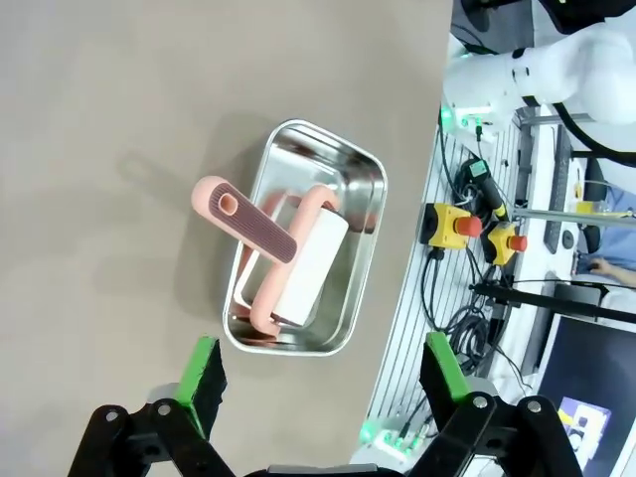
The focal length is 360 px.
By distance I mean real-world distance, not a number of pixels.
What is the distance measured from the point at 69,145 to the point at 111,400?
212 mm

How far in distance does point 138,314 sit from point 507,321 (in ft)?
2.831

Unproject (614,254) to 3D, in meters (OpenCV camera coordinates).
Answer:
(1.510, 0.056, 1.389)

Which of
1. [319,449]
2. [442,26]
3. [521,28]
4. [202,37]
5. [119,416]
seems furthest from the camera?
[521,28]

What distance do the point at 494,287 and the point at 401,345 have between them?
22.5cm

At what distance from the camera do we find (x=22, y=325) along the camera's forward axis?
0.686ft

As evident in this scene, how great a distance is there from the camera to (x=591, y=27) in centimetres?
42.0

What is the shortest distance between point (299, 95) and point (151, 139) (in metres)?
0.146

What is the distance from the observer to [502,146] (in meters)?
0.816

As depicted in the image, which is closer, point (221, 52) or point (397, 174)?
point (221, 52)

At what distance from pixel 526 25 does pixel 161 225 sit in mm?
2771

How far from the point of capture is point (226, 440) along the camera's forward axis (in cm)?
32.1

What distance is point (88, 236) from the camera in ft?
0.780

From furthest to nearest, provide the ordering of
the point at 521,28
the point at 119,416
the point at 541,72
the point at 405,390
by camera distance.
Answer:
the point at 521,28, the point at 405,390, the point at 541,72, the point at 119,416

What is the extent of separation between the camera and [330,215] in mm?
307

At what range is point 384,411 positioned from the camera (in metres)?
0.661

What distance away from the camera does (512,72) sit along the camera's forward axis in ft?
1.732

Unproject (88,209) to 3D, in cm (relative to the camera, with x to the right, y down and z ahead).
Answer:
(-17.3, -2.6, 23.6)

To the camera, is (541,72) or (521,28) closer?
(541,72)

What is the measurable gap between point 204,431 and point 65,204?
0.713 ft

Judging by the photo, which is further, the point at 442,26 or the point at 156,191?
the point at 442,26

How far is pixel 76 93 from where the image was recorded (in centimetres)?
21.6

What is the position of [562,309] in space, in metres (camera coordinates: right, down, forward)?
(0.442, 0.118, 0.538)
